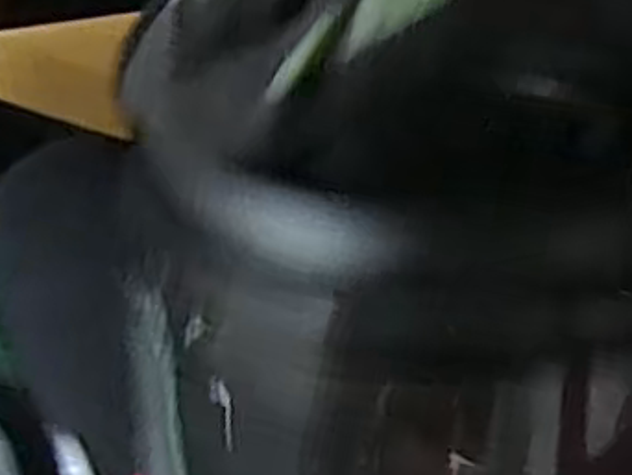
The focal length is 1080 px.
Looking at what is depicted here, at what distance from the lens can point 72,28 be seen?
1.986ft

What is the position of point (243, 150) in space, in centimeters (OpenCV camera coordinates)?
(-1.2, -1.5, 18.2)

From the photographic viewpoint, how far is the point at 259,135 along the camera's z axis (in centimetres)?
18.1

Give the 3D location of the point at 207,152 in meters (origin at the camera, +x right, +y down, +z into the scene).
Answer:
(-0.019, -0.015, 0.185)

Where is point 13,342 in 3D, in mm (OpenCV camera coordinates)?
(-161, 56, 566)

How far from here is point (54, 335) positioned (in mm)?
581

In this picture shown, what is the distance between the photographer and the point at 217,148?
0.605 ft

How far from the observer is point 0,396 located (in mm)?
554

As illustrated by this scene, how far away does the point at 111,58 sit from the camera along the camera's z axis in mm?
619

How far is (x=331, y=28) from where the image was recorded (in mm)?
182

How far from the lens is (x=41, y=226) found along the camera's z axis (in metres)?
0.622

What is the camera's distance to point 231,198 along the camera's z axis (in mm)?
180
